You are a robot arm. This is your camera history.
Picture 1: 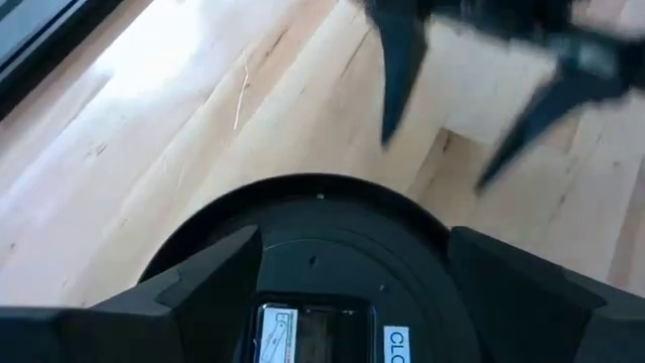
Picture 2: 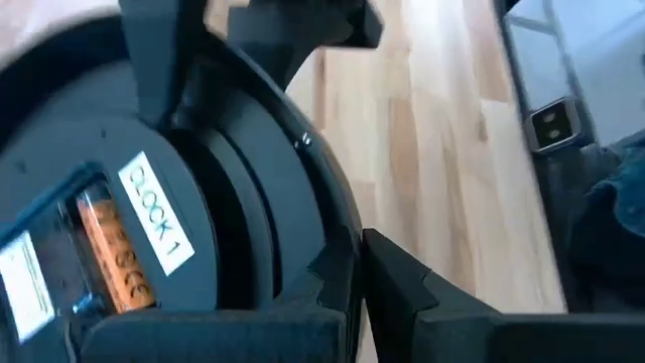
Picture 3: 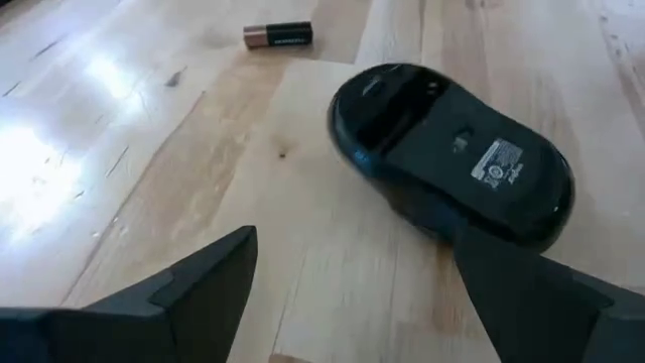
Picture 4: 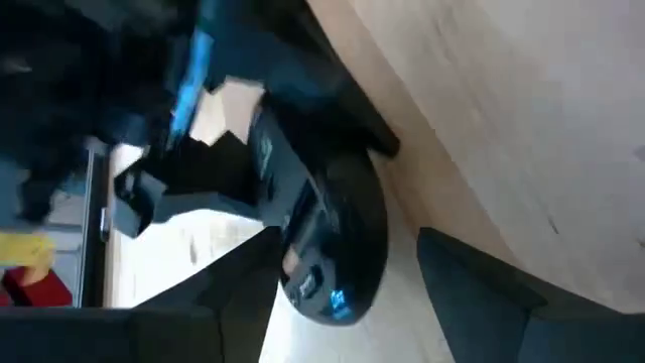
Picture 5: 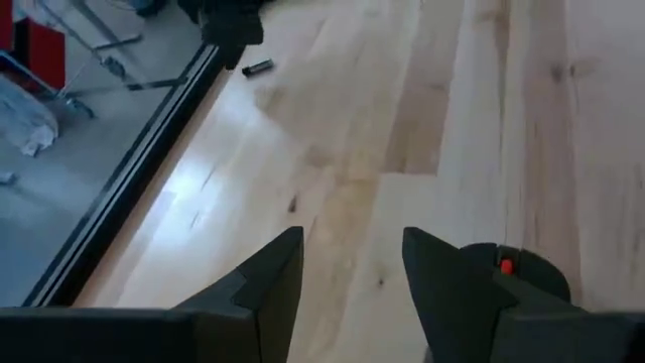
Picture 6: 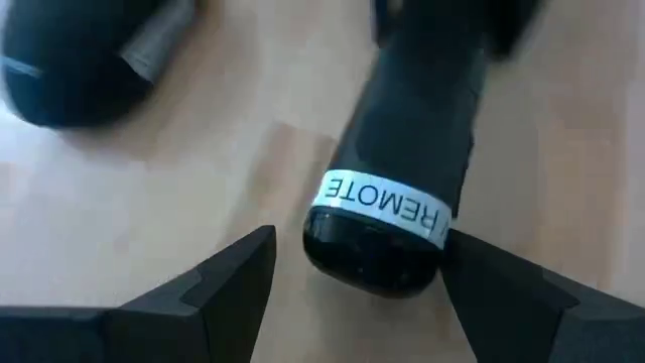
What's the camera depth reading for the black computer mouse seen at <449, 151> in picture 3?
12.9 centimetres
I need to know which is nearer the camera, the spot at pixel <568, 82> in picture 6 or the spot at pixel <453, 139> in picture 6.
The spot at pixel <453, 139> in picture 6
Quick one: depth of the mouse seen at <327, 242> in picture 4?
9.4 centimetres
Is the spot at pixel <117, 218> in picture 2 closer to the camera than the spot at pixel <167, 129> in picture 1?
Yep
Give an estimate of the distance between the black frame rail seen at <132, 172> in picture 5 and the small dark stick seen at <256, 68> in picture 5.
19.7 centimetres
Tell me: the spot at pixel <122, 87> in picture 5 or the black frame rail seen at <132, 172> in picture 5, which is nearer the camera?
The black frame rail seen at <132, 172> in picture 5
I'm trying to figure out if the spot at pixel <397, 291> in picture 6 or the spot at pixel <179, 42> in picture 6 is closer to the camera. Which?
The spot at pixel <397, 291> in picture 6
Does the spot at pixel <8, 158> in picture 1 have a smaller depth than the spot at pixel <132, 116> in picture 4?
Nope
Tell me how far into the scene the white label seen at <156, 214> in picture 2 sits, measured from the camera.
10.2 centimetres
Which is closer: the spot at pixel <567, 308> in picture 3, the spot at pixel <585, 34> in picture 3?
The spot at pixel <567, 308> in picture 3
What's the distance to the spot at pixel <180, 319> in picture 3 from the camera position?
6.2 centimetres
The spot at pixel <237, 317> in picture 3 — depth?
9.1 centimetres
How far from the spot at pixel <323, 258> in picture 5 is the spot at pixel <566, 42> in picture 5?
26.9 centimetres
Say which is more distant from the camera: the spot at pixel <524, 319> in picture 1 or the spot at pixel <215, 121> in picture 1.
The spot at pixel <215, 121> in picture 1
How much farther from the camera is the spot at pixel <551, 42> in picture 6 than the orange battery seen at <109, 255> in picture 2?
4.3 centimetres
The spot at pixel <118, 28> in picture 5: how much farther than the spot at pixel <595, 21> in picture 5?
257.1 centimetres
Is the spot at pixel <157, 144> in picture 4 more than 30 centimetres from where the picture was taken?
Nope
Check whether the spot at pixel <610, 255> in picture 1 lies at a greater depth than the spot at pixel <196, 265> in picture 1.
Yep
